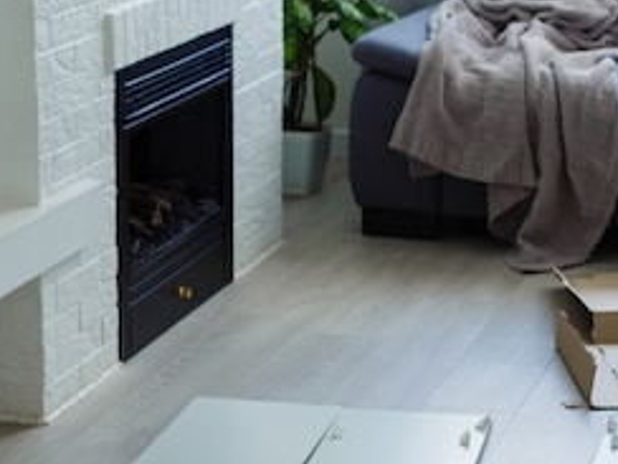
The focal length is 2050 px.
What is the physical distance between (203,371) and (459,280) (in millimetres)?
928

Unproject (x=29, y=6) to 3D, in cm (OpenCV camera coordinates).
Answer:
(-54, -43, 399)

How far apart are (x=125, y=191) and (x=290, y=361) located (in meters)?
0.51

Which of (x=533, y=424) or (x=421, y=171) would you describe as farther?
(x=421, y=171)

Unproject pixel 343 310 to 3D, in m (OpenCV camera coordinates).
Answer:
(0.08, 0.19, 4.89)

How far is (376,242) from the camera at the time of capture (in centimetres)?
550

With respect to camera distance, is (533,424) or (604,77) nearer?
(533,424)

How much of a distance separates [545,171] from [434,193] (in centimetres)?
36

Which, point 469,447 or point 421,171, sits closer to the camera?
point 469,447

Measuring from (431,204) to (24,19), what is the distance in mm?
1734

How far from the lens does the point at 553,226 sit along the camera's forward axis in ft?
17.3

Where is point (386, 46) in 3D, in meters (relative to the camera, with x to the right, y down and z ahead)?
(0.20, -0.49, 5.41)

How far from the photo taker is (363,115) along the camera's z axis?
215 inches

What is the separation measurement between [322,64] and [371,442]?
2.72 metres

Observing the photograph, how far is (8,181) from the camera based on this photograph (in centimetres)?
407

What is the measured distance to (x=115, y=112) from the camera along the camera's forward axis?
441cm

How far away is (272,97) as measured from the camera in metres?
5.38

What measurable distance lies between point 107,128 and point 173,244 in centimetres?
48

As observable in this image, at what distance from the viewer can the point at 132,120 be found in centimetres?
451

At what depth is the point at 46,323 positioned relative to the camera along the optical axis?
4.13m

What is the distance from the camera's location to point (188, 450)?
3.93 metres
